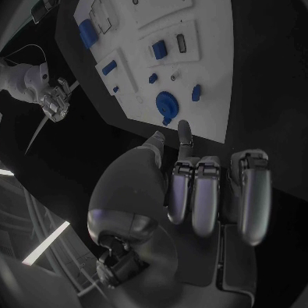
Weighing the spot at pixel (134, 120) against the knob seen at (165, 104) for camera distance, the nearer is the knob seen at (165, 104).
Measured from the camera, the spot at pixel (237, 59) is 98 millimeters away.
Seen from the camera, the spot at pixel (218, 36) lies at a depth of 90 millimeters.
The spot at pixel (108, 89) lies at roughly 346 millimeters from the camera.
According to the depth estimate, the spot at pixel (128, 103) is 366 millimeters from the camera.
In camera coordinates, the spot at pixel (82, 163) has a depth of 1178 millimeters.
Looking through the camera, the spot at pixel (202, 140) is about 279 millimeters away.
